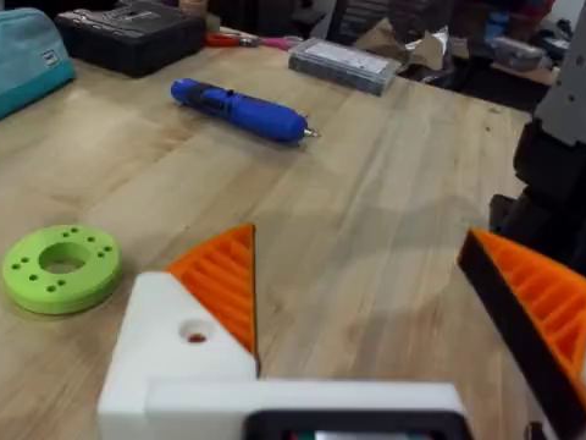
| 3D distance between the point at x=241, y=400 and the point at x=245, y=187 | 42.0 centimetres |
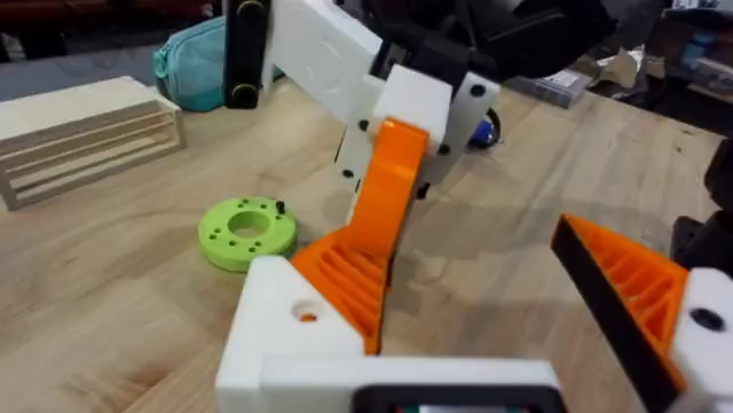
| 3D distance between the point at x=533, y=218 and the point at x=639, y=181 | 22.8 centimetres |
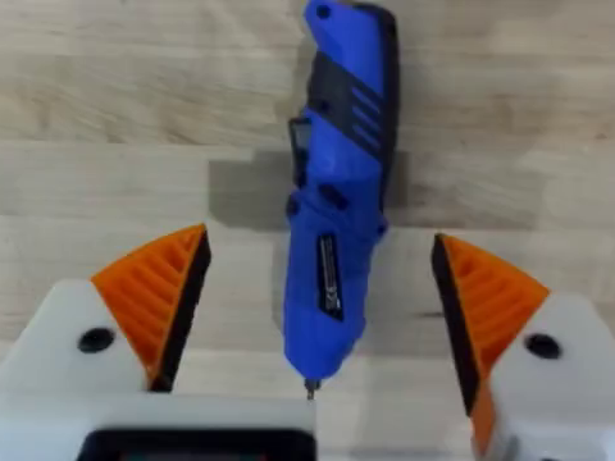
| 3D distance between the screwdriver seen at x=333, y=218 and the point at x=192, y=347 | 14.6 centimetres |
